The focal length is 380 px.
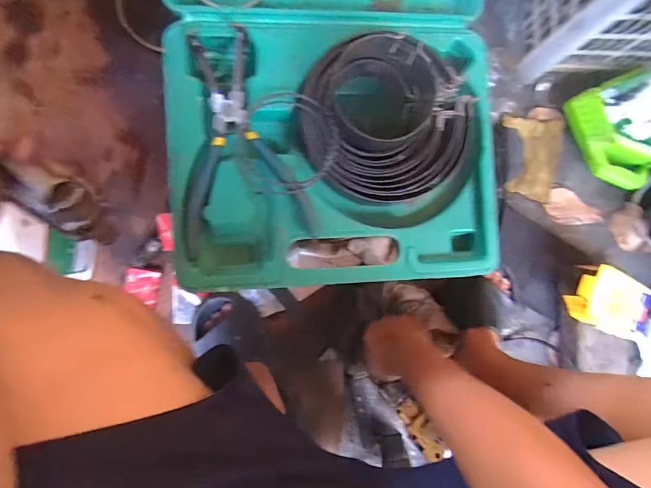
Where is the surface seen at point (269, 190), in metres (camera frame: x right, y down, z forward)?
(-0.045, -0.043, 0.310)

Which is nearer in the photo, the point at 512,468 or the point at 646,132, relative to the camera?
the point at 512,468

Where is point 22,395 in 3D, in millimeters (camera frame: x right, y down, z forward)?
(-165, 83, 210)

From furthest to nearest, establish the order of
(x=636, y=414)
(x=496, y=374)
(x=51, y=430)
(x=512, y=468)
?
(x=496, y=374)
(x=636, y=414)
(x=512, y=468)
(x=51, y=430)

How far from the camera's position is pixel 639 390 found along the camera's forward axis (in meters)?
0.354

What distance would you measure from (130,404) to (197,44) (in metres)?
0.272

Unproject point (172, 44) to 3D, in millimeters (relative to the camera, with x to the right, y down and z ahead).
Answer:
(-118, -154, 297)

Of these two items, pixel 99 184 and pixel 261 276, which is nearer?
pixel 261 276

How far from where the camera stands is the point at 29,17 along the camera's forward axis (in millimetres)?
623

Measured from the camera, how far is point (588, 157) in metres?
0.634

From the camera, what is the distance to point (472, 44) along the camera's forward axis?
0.331 metres

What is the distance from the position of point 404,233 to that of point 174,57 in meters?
0.230

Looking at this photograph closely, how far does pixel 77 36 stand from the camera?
663 mm

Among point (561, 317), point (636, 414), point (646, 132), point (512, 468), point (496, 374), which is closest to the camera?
point (512, 468)

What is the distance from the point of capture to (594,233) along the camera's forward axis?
0.676 m

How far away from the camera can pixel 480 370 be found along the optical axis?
1.694ft

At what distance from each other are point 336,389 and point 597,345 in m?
0.440

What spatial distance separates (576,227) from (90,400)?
0.767 metres

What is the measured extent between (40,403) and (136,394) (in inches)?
2.36

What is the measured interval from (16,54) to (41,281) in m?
0.608

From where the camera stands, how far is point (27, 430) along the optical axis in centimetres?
21.2

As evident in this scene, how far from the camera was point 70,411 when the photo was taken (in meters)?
0.233

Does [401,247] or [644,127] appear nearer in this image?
[401,247]
